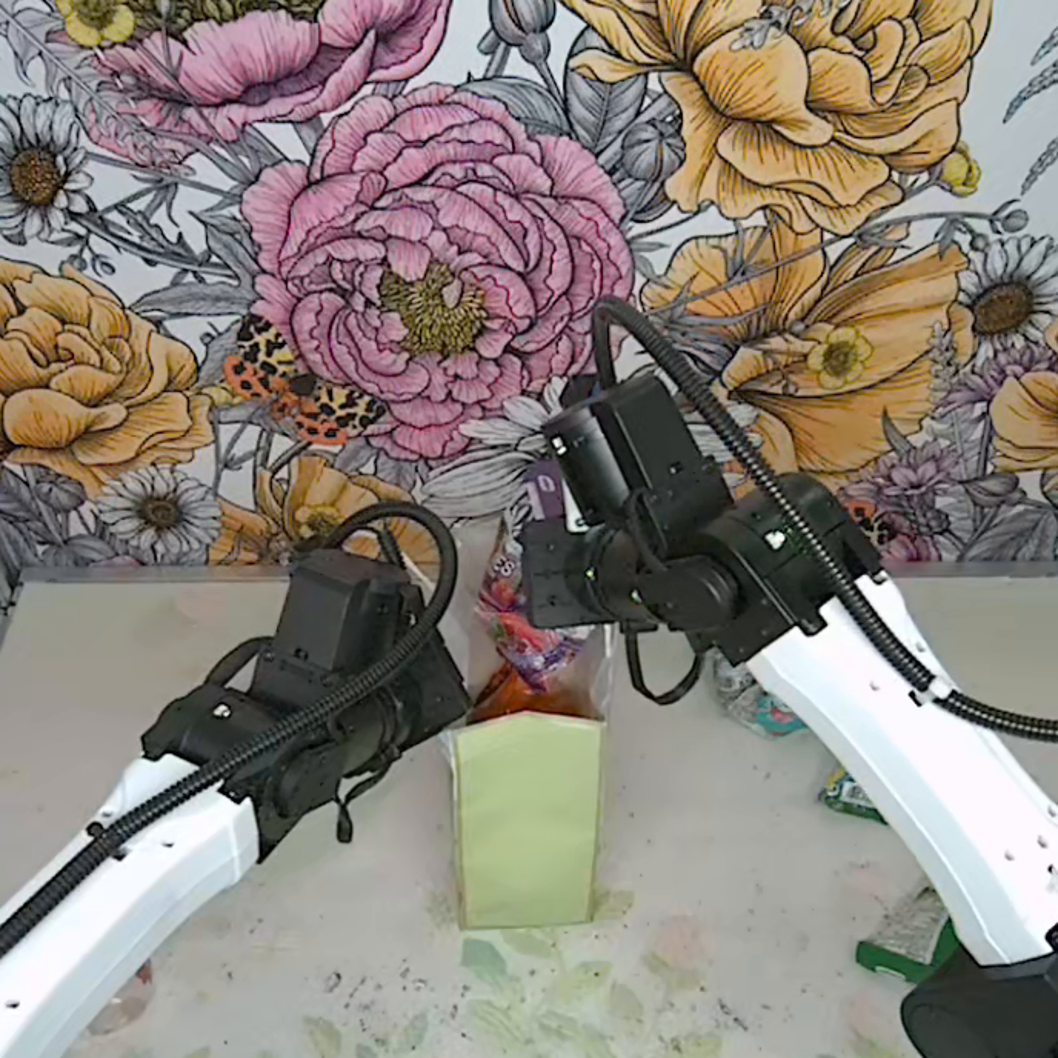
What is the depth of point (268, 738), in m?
0.569
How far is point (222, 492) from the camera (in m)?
1.202
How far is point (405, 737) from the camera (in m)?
0.712
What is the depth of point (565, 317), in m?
1.048
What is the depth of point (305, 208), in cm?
96.8
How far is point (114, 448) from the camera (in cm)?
116.1
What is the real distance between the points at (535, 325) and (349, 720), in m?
0.546
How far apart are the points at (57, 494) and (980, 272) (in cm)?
91.1
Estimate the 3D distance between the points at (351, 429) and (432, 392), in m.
0.094
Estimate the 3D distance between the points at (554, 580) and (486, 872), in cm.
29.4
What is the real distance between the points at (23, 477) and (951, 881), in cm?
99.5
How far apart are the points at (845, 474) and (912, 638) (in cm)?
69.7
